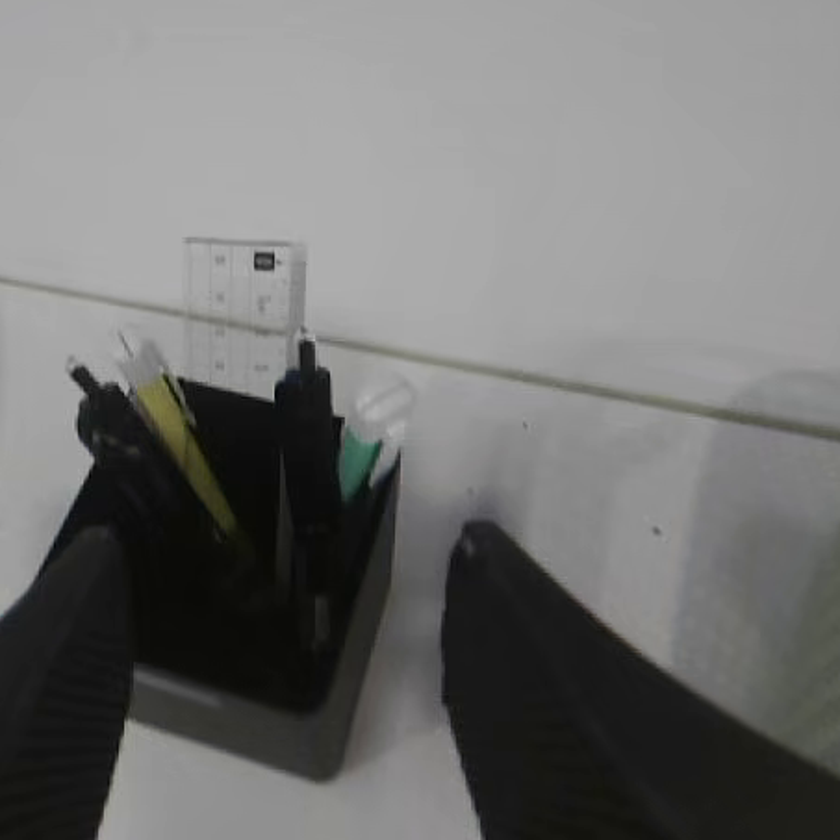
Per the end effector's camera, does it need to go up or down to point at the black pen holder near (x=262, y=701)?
Down.
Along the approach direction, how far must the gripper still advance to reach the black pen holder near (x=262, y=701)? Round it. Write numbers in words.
Five centimetres.
